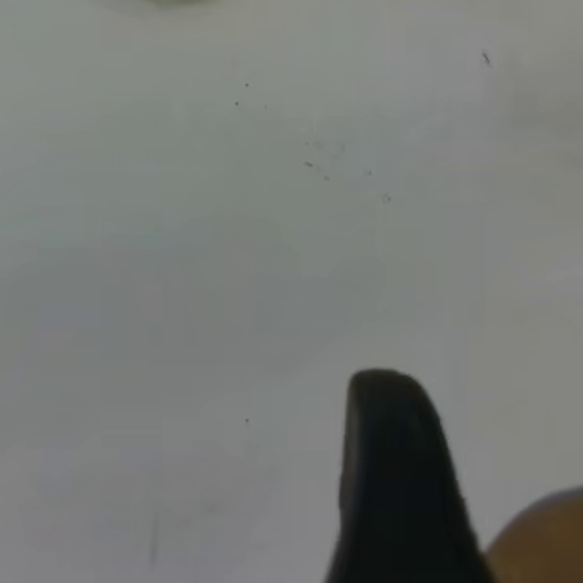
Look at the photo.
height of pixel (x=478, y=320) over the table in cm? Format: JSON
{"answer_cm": 0.0}
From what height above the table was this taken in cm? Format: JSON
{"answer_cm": 42.4}
